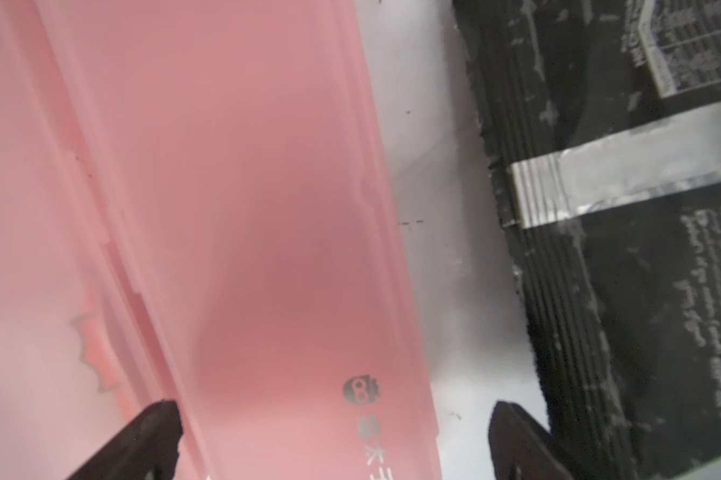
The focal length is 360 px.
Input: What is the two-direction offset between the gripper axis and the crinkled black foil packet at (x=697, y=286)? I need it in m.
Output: Move 0.091 m to the right and 0.032 m up.
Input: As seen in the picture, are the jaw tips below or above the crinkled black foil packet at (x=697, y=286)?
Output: In the picture, the jaw tips are below the crinkled black foil packet at (x=697, y=286).
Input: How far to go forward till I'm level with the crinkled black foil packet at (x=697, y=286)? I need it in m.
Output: Roughly 0.013 m.
